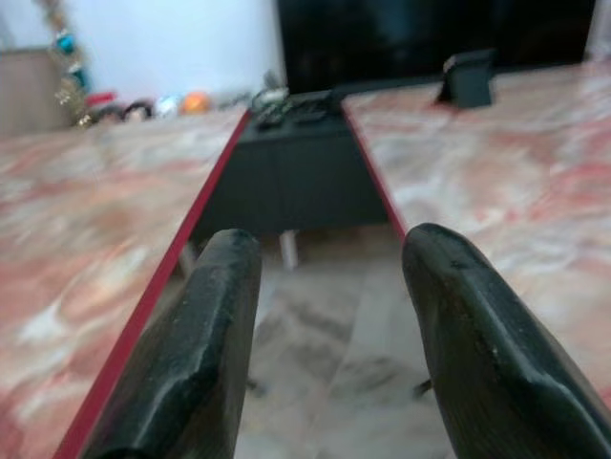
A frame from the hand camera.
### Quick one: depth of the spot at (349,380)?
105.1 centimetres

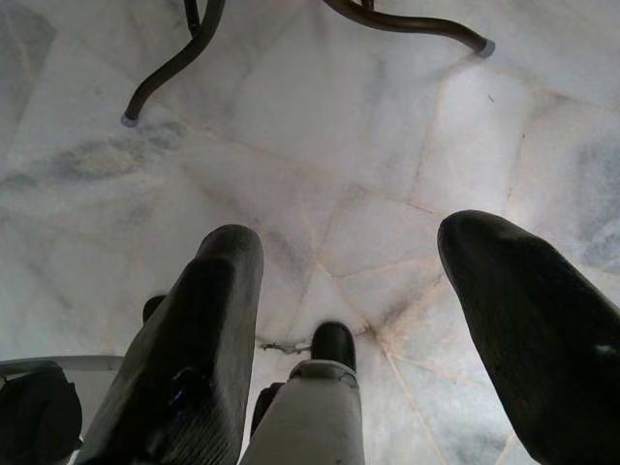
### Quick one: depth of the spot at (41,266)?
70.0 centimetres

